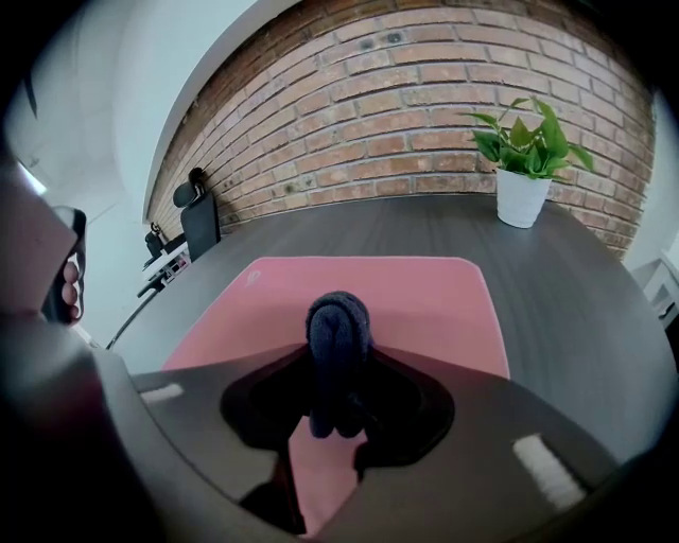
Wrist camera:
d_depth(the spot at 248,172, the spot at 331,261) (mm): 321
